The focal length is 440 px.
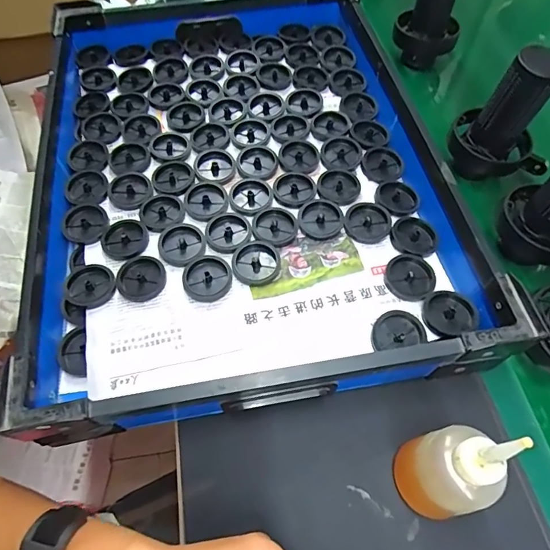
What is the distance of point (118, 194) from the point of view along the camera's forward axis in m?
0.539

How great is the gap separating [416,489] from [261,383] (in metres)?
0.166

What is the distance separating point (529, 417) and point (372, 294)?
7.35 inches

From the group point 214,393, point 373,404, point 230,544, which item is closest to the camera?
point 230,544

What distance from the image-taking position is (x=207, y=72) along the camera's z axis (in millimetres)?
650

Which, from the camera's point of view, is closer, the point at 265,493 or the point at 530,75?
the point at 265,493

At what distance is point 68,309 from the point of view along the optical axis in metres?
0.457

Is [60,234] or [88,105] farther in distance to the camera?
[88,105]

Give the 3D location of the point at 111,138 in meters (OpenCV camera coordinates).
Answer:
(-0.229, -0.191, 0.597)

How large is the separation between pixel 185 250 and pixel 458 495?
0.348 m

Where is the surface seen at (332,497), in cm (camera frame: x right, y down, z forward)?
(5.0, 19.5, 39.0)

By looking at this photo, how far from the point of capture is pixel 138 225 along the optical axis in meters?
0.513

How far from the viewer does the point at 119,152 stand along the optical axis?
1.856ft

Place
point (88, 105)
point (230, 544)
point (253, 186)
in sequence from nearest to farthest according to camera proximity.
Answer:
point (230, 544) → point (253, 186) → point (88, 105)

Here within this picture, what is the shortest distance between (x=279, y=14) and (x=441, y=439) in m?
0.664

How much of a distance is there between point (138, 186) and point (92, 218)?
0.235 feet

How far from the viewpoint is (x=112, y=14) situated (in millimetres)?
672

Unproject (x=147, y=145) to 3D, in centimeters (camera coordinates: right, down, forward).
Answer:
(-16.9, -17.1, 56.6)

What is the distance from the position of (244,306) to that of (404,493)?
227mm

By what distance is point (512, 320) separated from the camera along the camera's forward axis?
39.5 centimetres

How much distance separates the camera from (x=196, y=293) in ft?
1.543

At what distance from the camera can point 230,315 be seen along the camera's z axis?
0.458m

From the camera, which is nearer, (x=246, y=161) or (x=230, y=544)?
(x=230, y=544)
